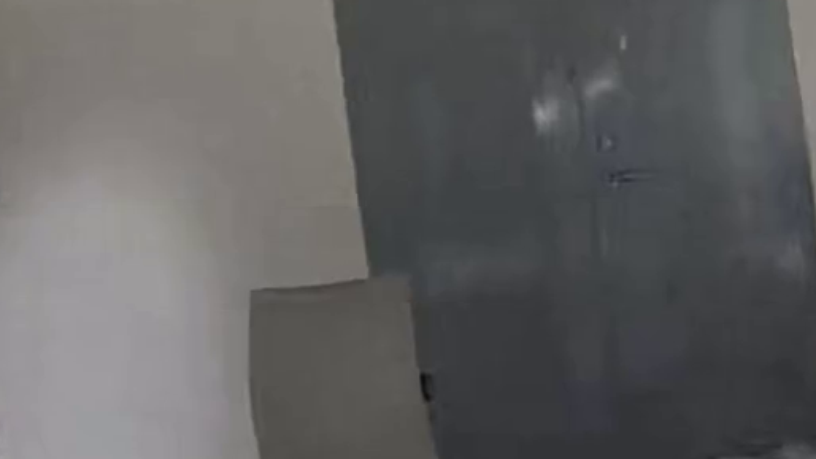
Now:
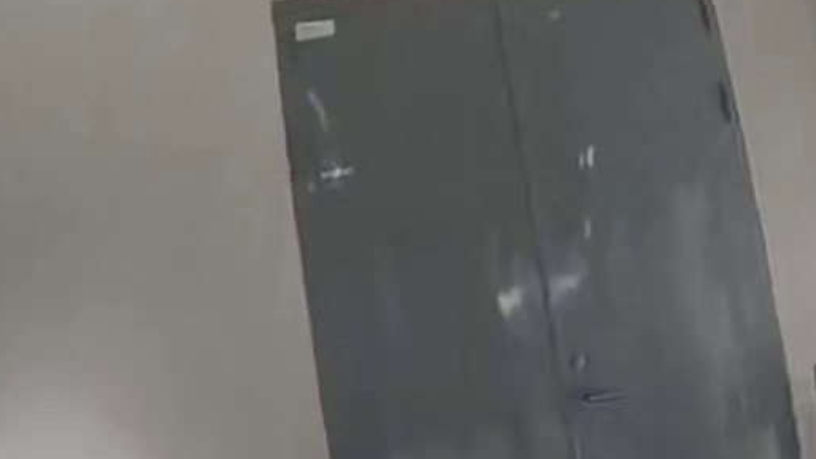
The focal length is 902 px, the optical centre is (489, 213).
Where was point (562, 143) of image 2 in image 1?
out of view
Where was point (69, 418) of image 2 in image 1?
[113, 199]
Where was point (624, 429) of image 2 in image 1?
[648, 212]
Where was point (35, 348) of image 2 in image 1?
[80, 133]
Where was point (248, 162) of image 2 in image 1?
out of view
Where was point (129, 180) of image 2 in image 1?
out of view
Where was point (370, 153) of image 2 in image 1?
out of view
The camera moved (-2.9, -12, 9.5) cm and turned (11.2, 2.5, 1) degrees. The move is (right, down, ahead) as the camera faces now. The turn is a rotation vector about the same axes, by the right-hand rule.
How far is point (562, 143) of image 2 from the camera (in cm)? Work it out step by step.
Match in image 1: out of view, so can't triangulate
Depth by eye ≈ 283.9 cm
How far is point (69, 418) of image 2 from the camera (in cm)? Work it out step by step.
Match in image 1: (113, 199)
Lens distortion: too large to triangulate
Depth by eye ≈ 247.2 cm
